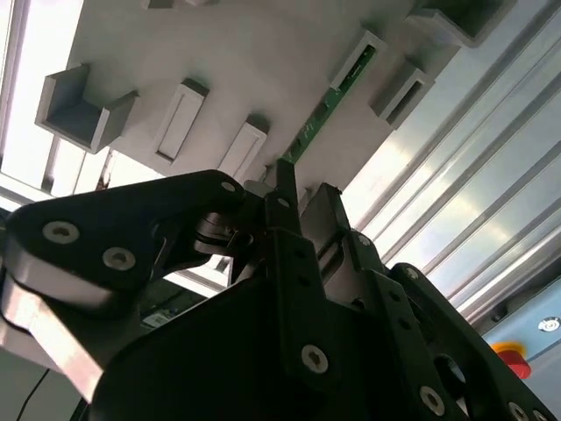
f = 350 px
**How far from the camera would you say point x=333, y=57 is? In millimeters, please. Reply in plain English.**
216 millimeters, roughly.

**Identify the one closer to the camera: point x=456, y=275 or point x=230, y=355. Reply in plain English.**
Point x=230, y=355, it seems.

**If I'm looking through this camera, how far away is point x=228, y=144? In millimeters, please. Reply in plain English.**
Maybe 247 millimeters.

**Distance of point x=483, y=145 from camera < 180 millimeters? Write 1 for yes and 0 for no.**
0

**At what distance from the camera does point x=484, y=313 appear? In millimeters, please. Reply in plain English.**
About 333 millimeters from the camera.

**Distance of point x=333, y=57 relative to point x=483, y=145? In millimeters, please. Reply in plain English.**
The distance is about 127 millimeters.

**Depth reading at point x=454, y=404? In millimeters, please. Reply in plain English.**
I'd say 69 millimeters.

